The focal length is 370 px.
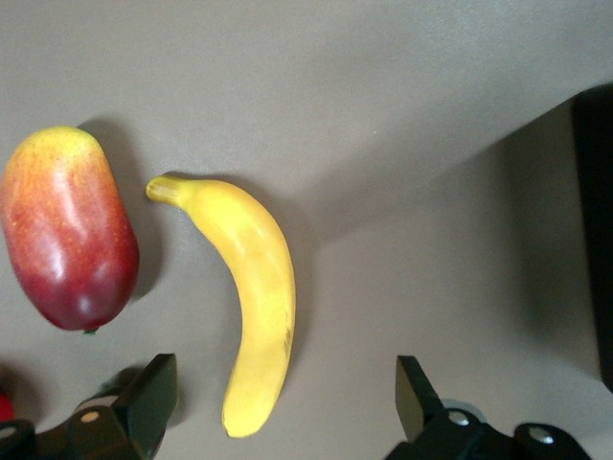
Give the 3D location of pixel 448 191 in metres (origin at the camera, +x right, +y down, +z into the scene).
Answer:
(0.091, -0.028, 0.242)

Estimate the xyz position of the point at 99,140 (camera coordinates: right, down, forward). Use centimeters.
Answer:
(-13.4, -6.0, 23.5)

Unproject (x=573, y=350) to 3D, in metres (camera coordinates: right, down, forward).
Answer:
(0.197, 0.087, 0.274)

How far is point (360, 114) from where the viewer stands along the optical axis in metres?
0.230

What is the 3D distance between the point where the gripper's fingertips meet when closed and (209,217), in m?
0.102

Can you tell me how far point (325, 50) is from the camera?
0.722ft

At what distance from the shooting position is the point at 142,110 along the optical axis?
23.0 centimetres

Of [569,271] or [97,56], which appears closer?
[97,56]

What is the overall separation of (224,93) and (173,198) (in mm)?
72

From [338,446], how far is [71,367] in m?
0.218

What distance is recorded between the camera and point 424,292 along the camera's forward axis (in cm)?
26.2

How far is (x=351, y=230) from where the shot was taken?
250 millimetres

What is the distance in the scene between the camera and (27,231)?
194 mm

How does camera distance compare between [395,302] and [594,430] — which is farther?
[594,430]

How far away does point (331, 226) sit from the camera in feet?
0.819

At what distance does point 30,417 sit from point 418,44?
0.392 metres

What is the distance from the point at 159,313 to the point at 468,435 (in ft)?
0.748

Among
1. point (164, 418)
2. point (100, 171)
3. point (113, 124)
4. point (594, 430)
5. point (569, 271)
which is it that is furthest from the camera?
point (594, 430)

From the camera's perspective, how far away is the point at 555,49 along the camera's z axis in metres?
0.219

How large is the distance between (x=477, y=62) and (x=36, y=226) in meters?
0.265

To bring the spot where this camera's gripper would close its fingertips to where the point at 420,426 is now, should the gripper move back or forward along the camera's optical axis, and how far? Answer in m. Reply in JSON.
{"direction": "back", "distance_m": 0.049}

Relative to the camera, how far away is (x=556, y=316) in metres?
0.267

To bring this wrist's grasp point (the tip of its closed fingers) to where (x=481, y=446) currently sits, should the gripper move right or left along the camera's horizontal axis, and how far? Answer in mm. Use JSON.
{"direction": "right", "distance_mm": 56}

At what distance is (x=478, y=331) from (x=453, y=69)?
181mm

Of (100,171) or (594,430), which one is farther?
(594,430)

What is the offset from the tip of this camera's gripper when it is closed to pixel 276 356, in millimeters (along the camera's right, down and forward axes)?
(-11, 15, 72)

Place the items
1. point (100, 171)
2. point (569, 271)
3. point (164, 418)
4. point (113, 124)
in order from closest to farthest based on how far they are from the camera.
point (164, 418), point (100, 171), point (113, 124), point (569, 271)
